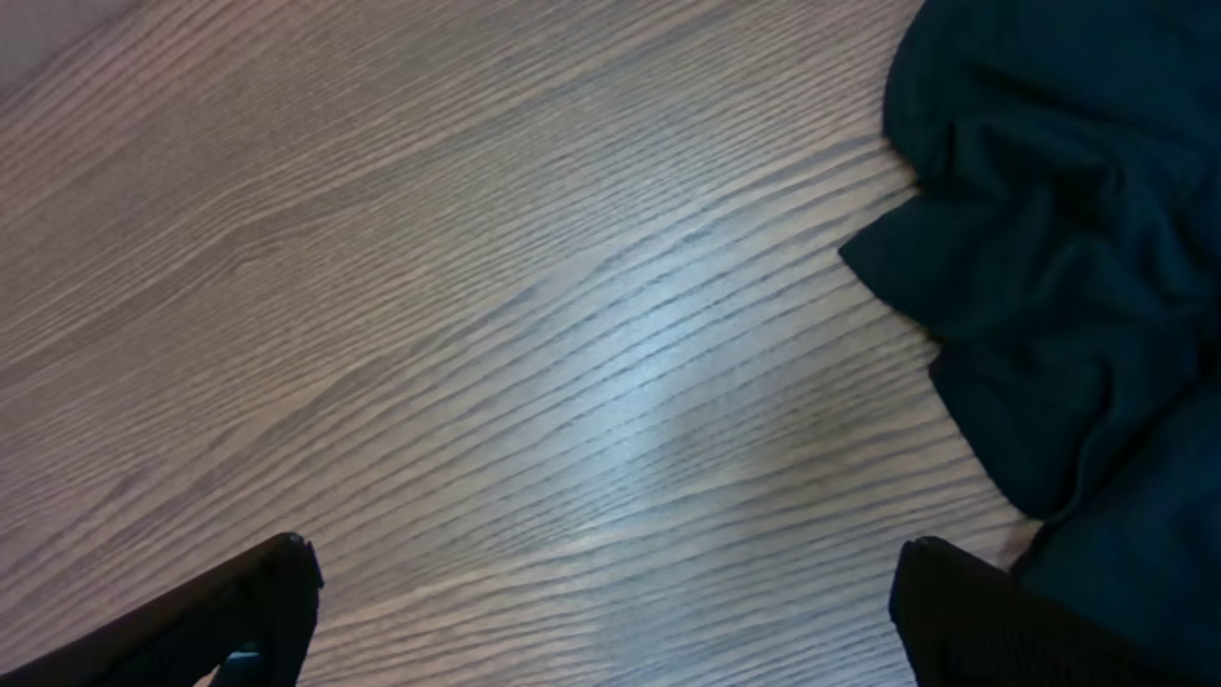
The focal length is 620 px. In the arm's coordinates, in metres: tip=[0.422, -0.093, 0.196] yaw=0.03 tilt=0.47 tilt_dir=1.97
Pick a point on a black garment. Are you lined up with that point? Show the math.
Black garment: pixel (1044, 256)
Going straight down, the gripper lands at: (684, 416)
Error right in the image ~ 0.144 m
Error up in the image ~ 0.070 m
Image right, in the arm's axes = (cos(yaw), sin(yaw)) = (cos(0.03), sin(0.03)) = (1.000, 0.030)
Image up, in the arm's axes = (-sin(yaw), cos(yaw)) = (-0.030, 1.000)
Move = error right * image right + error up * image up = 0.144 * (1.000, 0.030) + 0.070 * (-0.030, 1.000) = (0.142, 0.074) m
Goal = tip + move = (0.422, -0.093) + (0.142, 0.074) = (0.564, -0.019) m
Distance to move = sqrt(0.142**2 + 0.074**2) = 0.160 m
Lined up (within 0.02 m)? 0.160 >= 0.02, so no
